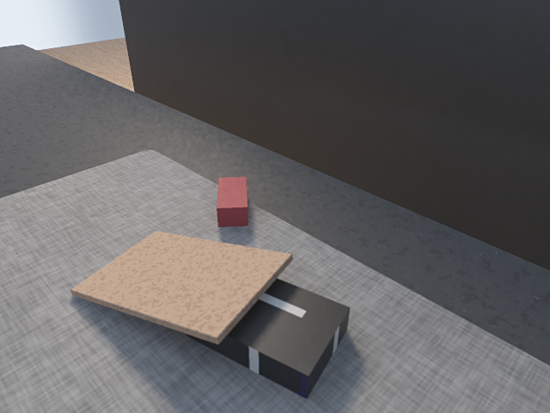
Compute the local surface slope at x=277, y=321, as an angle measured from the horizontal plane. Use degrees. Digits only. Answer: 0
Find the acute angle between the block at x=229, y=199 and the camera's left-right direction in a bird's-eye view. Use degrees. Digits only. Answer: 85
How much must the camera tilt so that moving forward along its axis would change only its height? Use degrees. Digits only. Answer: 58
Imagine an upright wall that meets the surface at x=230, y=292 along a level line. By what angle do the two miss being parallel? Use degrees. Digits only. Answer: 78
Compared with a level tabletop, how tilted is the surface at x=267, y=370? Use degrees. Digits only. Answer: 90
